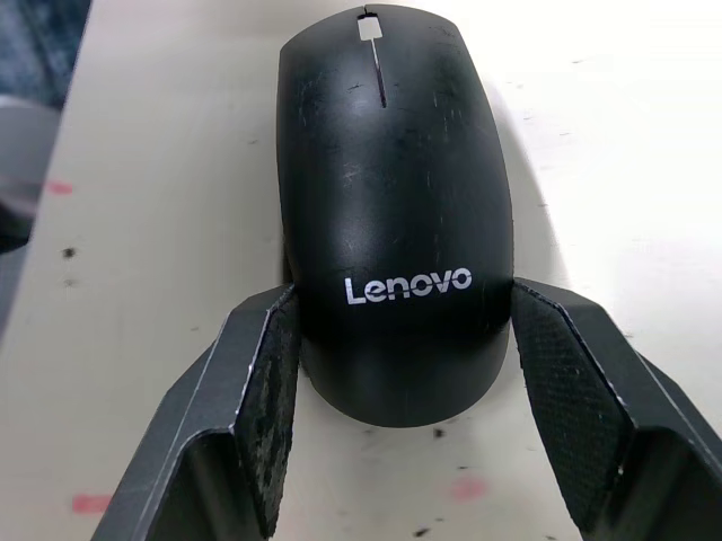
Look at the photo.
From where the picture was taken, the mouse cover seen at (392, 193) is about 3.7 in away.
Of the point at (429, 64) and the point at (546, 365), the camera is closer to the point at (546, 365).
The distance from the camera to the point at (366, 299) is 3.5 in.
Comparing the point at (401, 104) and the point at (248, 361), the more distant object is the point at (401, 104).
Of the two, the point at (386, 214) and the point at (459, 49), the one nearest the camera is the point at (386, 214).
